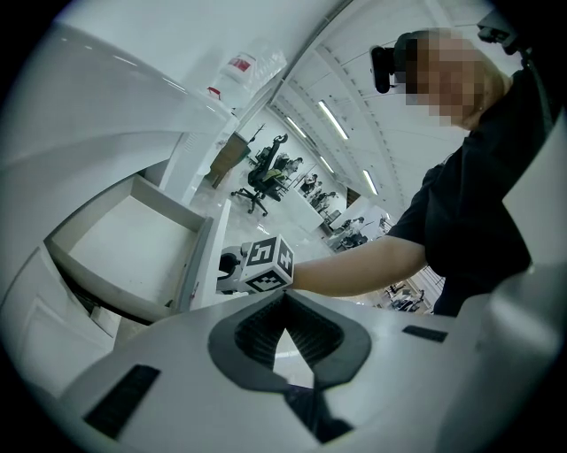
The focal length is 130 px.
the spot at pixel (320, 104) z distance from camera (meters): 2.53
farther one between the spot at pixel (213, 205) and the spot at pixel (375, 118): spot at pixel (375, 118)
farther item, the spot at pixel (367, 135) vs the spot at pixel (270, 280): spot at pixel (367, 135)
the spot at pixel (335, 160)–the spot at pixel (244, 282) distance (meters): 6.03
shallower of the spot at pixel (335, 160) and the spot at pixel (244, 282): spot at pixel (244, 282)
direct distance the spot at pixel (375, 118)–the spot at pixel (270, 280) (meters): 3.53
